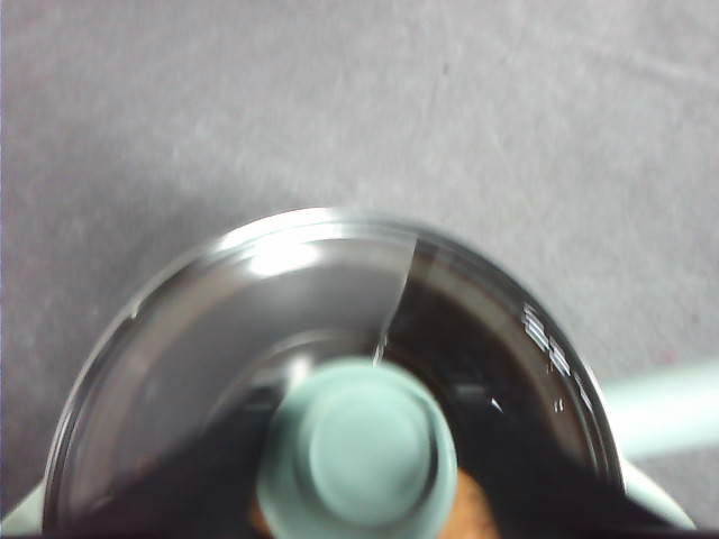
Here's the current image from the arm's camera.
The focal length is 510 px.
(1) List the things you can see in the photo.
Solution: Lidded pan with knob and handle, grey surface
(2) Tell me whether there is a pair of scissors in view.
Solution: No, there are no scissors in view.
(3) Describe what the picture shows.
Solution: A mint-green pan with a clear lid sits on a grey surface, seen close up from above, with something orange partly visible near the bottom edge.
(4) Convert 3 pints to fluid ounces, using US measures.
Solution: 48 US fluid ounces
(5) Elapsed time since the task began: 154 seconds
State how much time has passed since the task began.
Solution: 154 seconds have passed since the task began.
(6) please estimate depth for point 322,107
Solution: 375 mm
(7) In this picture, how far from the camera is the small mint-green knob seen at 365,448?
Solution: 109 mm
